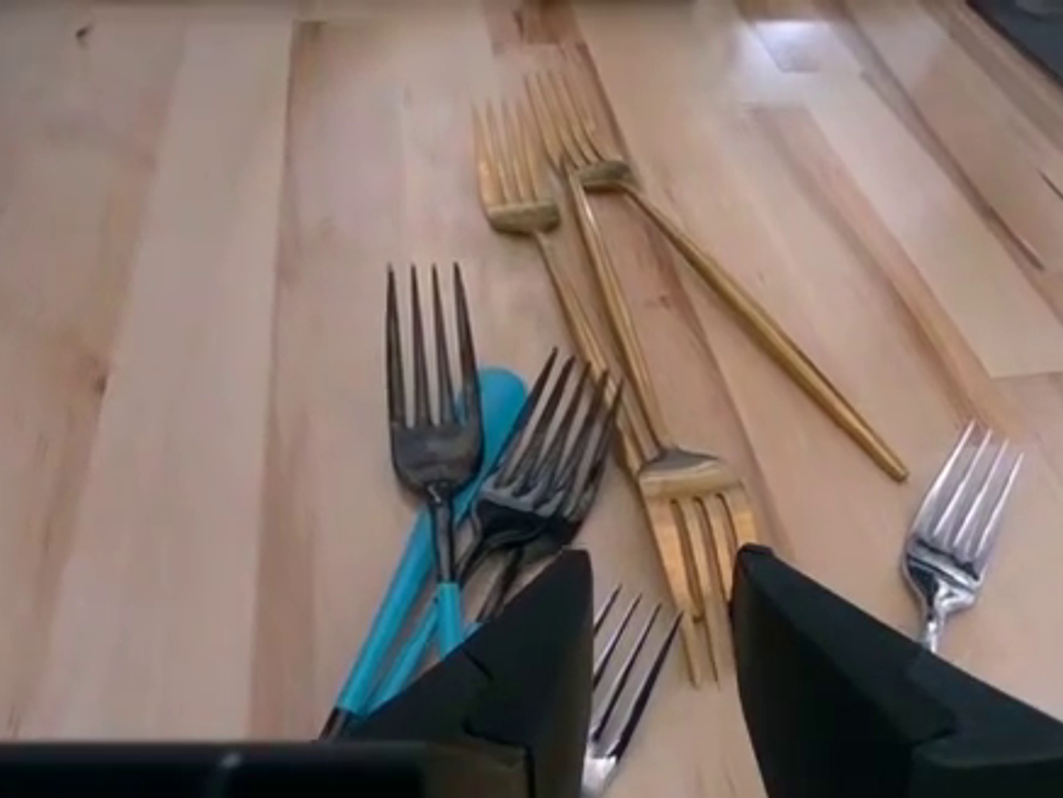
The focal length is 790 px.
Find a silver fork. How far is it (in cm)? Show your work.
Position in the image: (954, 531)
Endpoints: (914, 524), (990, 549)
Size in the image = √((990 − 914)² + (549 − 524)²) = 80 px
Real size ≈ 2.2 cm
Distance = focal length × real size / size in the image = 790 × 2.2 / 80 = 21.7 cm
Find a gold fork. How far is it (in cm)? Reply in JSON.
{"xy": [597, 166], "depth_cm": 31.2}
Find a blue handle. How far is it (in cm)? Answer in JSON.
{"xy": [499, 385], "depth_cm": 23.5}
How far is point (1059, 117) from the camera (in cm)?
38.2
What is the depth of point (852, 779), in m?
0.069
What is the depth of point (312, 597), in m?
0.192
